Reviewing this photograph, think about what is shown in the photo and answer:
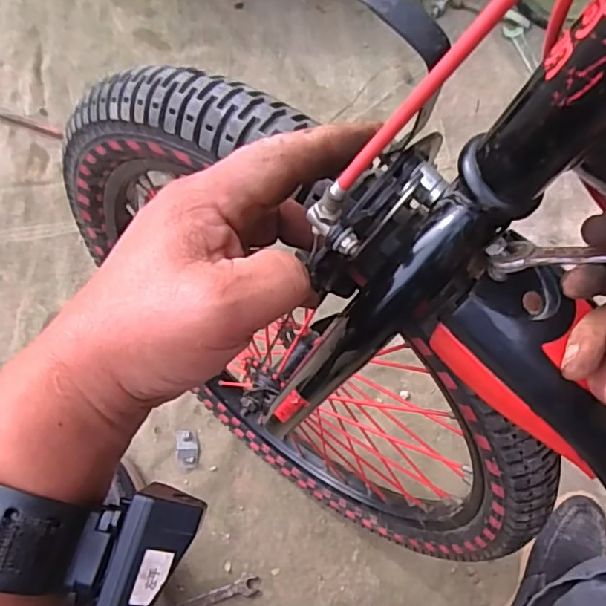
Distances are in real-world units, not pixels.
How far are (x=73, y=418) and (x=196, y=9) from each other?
0.841 meters

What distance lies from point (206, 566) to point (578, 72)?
683 mm

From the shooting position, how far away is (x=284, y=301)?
227mm

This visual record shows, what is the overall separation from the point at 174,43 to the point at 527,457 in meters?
0.805

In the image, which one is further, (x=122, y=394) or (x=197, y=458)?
(x=197, y=458)

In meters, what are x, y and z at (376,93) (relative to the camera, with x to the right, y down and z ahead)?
(0.113, -0.295, 0.881)

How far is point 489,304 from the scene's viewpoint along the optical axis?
266 mm

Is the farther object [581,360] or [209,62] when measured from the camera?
[209,62]

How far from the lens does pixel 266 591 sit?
66.9cm

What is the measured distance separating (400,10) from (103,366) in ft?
0.556

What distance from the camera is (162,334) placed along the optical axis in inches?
8.45

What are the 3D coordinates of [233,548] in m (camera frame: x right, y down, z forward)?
(-0.089, 0.320, 0.691)

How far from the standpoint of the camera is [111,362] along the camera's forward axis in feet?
0.718

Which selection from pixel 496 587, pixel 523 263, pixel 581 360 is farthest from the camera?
pixel 496 587

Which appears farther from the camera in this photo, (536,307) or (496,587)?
(496,587)

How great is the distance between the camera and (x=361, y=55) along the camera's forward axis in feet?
2.940

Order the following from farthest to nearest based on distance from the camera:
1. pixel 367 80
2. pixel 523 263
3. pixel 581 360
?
pixel 367 80 > pixel 523 263 > pixel 581 360

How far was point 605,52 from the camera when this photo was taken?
0.566 ft

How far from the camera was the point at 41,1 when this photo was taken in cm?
92.2

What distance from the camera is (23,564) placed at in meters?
0.199

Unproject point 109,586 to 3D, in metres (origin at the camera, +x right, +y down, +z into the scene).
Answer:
(-0.080, 0.119, 0.225)

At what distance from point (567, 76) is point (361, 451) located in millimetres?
470

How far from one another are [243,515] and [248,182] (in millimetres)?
572
